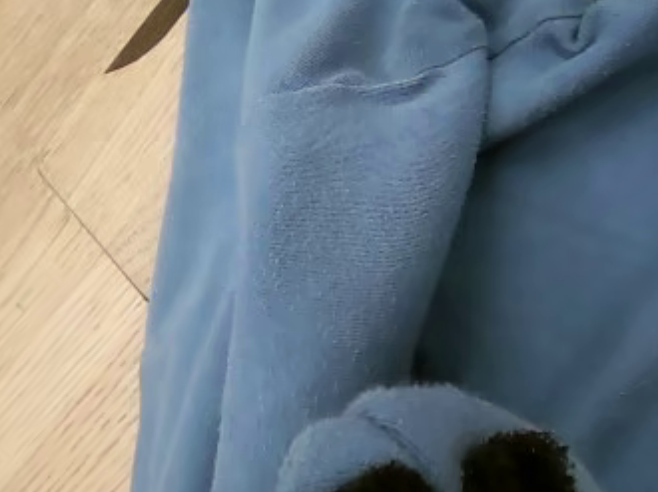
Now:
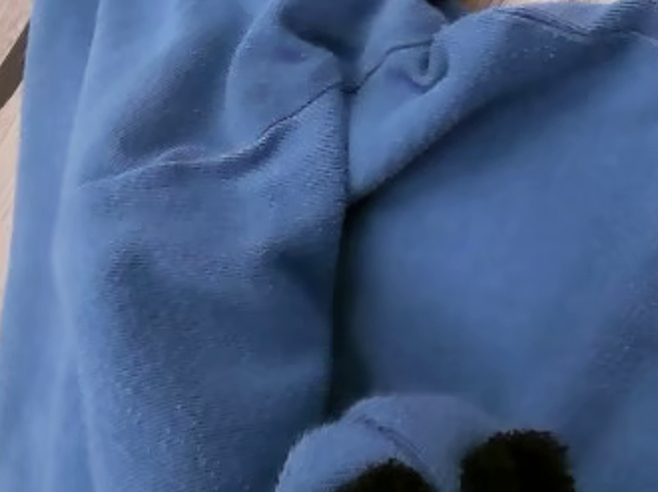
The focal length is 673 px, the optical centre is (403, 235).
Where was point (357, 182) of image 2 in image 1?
[499, 126]
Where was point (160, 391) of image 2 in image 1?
[336, 281]
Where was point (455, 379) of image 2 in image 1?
[570, 302]
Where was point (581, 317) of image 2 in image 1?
out of view
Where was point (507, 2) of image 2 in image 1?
out of view
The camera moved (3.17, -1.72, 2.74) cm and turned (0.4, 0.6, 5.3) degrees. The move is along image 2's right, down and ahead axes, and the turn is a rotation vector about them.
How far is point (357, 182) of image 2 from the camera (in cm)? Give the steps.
In image 1: (499, 126)
Lens distortion: small
With the camera's turn undone = (499, 126) rotated by (-0.4, -0.6, -5.3) degrees = (481, 123)
Parallax in x = 481 - 357 = 124 px
Pixels from centre = 481 - 403 = 78 px
Depth = (focal length · move right - pixels from centre · move ahead) / parallax = (673 · 3.17 - 78 · 2.74) / 124 = (2133.41 - 213.72) / 124 = 1919.69 / 124 = 15.5 cm
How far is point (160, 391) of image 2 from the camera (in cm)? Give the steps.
In image 1: (336, 281)
Lens distortion: small
With the camera's turn undone = (336, 281) rotated by (-0.4, -0.6, -5.3) degrees = (334, 292)
Parallax in x = 334 - 160 = 174 px
Pixels from centre = 334 - 403 = -69 px
Depth = (focal length · move right - pixels from centre · move ahead) / parallax = (673 · 3.17 - (-69) · 2.74) / 174 = (2133.41 - (-189.06)) / 174 = 2322.47 / 174 = 13.3 cm
